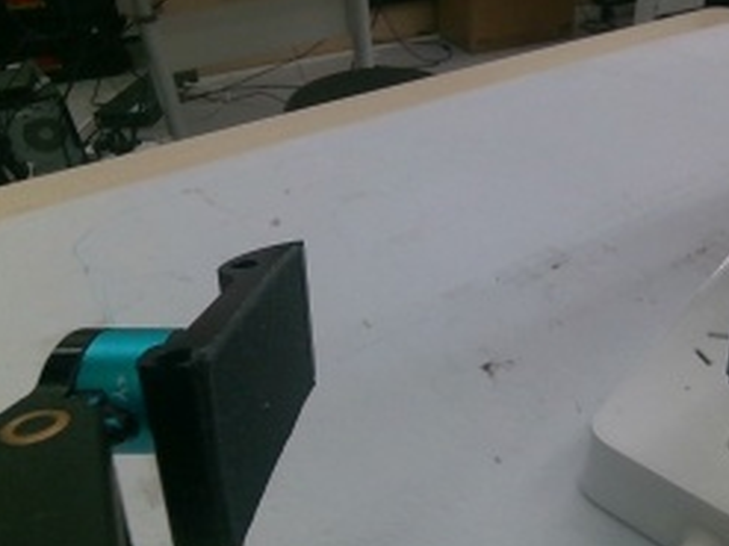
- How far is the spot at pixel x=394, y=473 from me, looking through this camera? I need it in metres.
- 0.22m.
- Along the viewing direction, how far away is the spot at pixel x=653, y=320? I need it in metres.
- 0.26m.
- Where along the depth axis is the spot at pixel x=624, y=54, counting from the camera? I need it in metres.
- 0.53m.
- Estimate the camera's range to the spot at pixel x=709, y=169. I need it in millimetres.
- 359mm.
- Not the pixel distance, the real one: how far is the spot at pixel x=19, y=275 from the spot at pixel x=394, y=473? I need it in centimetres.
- 22cm.
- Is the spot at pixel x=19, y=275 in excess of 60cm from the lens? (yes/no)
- No.
